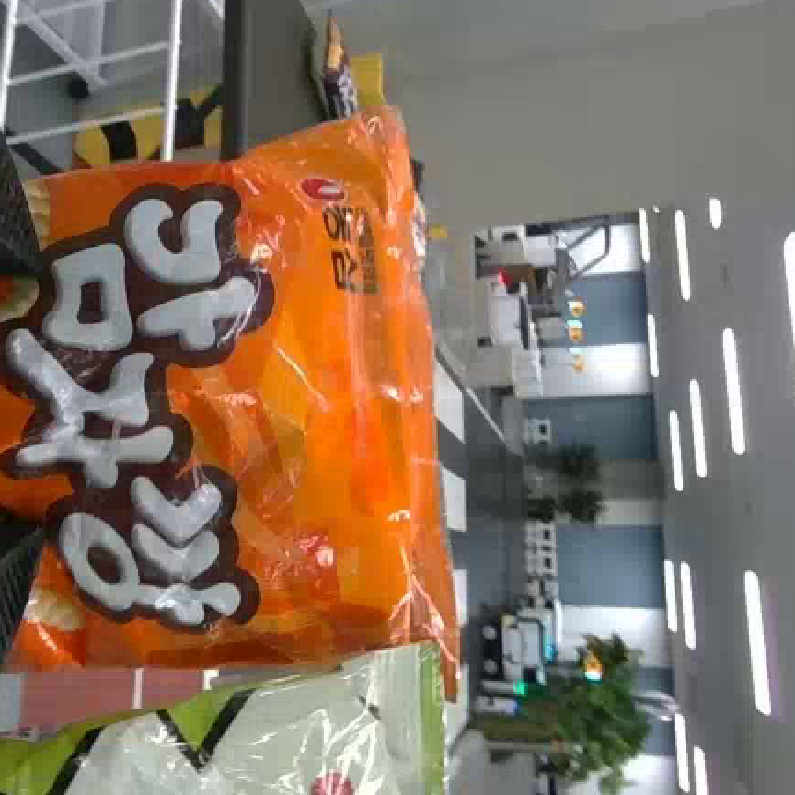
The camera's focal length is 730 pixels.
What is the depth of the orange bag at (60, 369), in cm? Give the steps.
True span ≈ 11.1 cm
Edges: (43, 180), (87, 662)
Apparent span = √((87 − 43)² + (662 − 180)²) = 484 px
Depth = focal length × true span ÷ apparent span = 730 × 11.1 ÷ 484 = 16.7 cm
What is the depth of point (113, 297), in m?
0.157
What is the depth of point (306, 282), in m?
0.160
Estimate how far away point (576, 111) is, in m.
1.549
